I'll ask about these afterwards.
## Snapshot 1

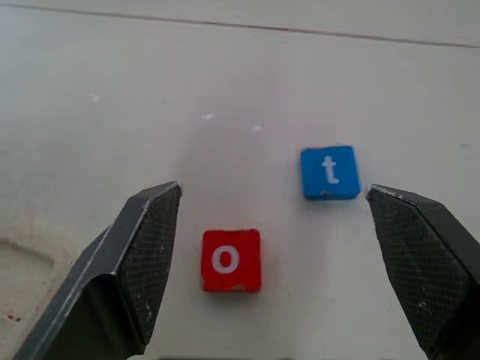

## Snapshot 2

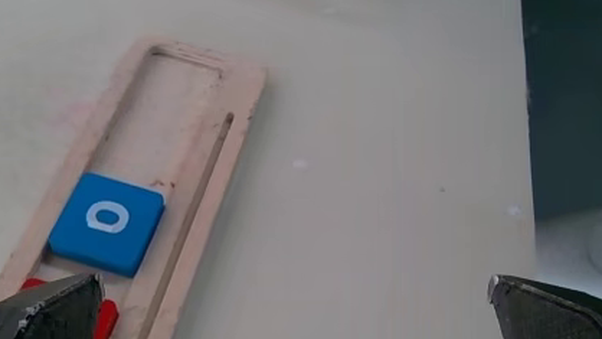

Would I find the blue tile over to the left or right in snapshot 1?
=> right
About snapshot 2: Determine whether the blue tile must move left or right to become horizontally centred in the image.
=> right
